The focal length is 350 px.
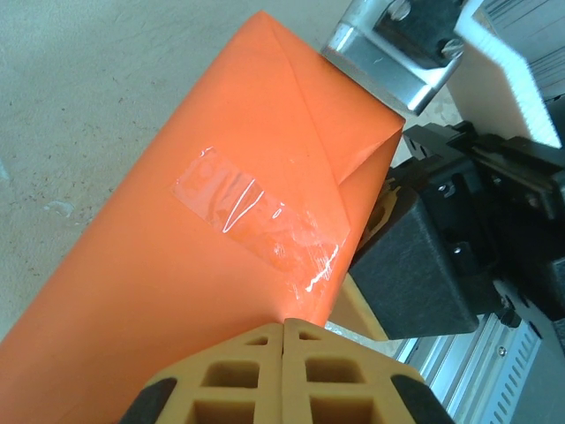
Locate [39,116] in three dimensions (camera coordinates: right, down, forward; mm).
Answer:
(-148, -58, 210)

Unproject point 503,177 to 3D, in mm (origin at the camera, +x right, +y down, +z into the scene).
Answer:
(69, -10, 105)

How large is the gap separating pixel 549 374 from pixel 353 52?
47.5 cm

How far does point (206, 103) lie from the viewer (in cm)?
9.8

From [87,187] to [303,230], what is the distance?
0.568 feet

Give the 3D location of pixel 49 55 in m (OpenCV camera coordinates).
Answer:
(-0.147, -0.099, 0.218)

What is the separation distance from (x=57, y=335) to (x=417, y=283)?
111 millimetres

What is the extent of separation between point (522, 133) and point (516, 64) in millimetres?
23

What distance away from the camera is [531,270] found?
104 millimetres

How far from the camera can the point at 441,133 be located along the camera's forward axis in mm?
145

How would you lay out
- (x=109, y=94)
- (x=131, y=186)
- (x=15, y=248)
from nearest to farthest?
(x=131, y=186) < (x=15, y=248) < (x=109, y=94)

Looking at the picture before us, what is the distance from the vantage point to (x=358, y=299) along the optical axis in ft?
0.425

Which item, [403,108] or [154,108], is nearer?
[403,108]

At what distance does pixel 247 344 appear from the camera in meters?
0.077

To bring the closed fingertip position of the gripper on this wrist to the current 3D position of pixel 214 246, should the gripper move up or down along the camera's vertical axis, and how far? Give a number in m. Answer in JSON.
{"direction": "up", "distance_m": 0.024}

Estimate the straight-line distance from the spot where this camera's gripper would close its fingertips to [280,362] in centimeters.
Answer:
2.5

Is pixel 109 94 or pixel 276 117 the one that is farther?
pixel 109 94

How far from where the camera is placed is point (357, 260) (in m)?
0.124

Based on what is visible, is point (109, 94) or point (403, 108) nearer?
point (403, 108)

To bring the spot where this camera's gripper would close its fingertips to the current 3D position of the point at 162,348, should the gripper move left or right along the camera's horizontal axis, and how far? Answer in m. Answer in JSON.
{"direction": "left", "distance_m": 0.028}

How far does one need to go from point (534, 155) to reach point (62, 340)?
0.431ft

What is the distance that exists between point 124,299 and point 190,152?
0.040 meters

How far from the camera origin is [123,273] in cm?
8.3

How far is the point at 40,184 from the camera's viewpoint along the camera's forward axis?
0.204 m

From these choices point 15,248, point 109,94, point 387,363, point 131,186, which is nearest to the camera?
point 387,363

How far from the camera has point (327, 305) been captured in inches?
4.02

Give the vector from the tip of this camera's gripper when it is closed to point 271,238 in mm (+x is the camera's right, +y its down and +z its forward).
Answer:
(-3, -26, 2)
